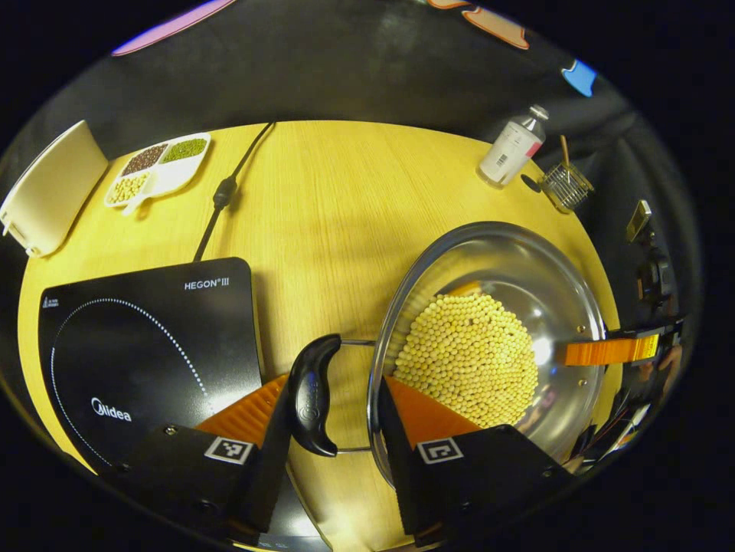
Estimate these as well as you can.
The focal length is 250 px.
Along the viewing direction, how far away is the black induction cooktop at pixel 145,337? 11.0 centimeters
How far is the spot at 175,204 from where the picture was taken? 21.3 centimeters
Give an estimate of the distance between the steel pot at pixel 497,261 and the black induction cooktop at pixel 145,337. 28.7 centimeters
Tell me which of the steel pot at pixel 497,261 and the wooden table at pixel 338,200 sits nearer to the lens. the steel pot
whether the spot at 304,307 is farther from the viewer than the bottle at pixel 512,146 no
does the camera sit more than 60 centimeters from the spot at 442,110 no
